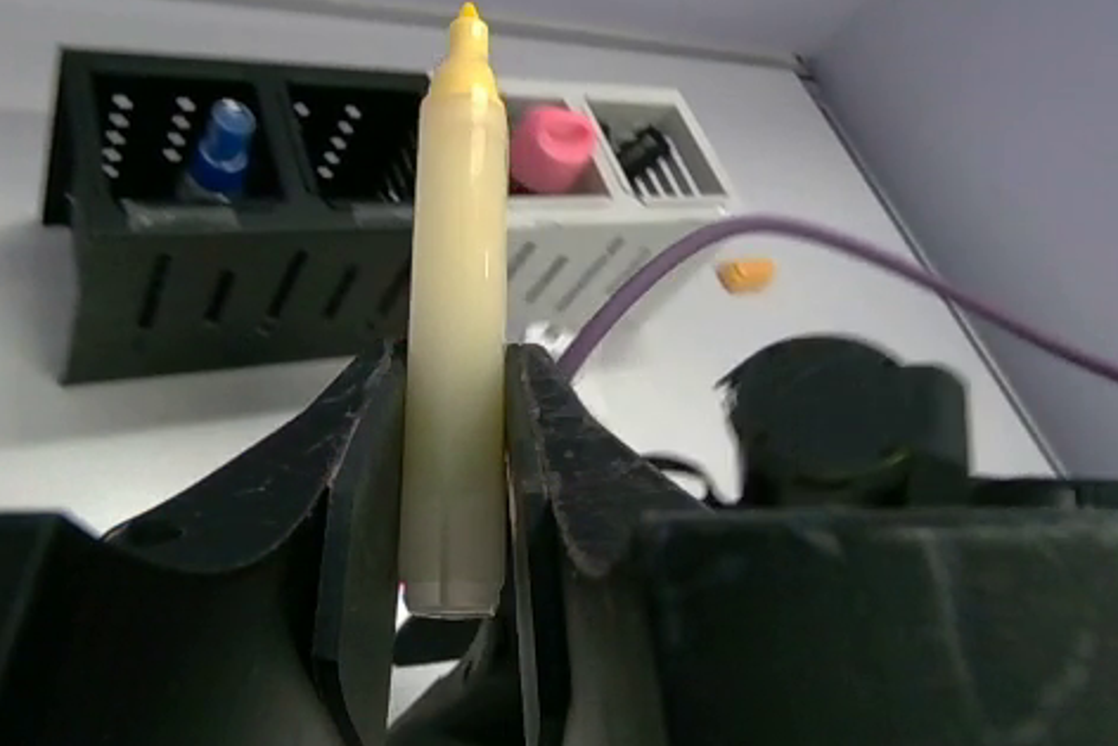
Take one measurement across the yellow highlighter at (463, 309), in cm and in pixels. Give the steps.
True size ≈ 1.4 cm
Endpoints: (409, 309), (504, 310)
Apparent size = sqrt((504 - 409)^2 + (310 - 309)^2) = 95 px
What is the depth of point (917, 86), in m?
0.923
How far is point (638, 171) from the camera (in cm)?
59.9
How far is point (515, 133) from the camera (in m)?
0.504
